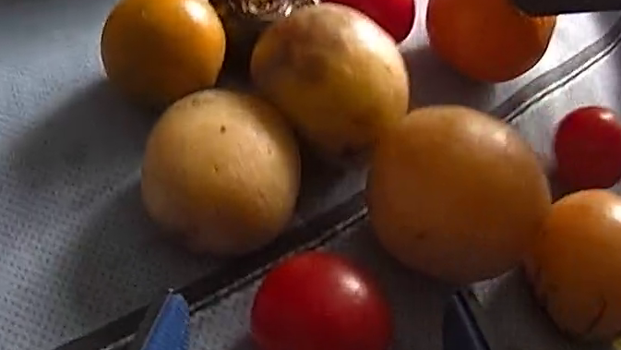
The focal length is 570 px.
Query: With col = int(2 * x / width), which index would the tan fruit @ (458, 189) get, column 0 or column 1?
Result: Column 1.
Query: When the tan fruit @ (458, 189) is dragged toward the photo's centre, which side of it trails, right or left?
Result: Right.
